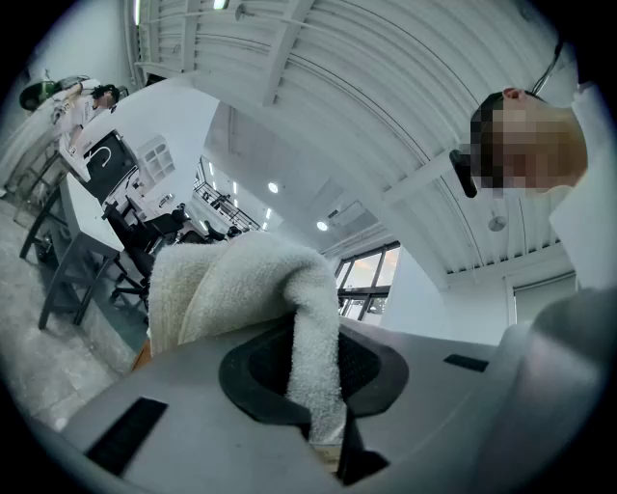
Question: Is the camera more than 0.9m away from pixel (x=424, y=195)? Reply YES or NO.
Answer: YES

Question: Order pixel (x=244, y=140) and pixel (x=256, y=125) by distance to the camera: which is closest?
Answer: Pixel (x=256, y=125)

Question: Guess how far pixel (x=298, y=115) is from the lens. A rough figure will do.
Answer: Roughly 1.5m

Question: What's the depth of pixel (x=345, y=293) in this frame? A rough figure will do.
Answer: Roughly 5.5m

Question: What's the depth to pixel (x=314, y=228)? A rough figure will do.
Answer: Roughly 8.4m

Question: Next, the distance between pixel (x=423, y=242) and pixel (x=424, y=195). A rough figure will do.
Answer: Roughly 0.8m

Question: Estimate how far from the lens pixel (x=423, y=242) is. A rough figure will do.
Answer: Roughly 2.0m

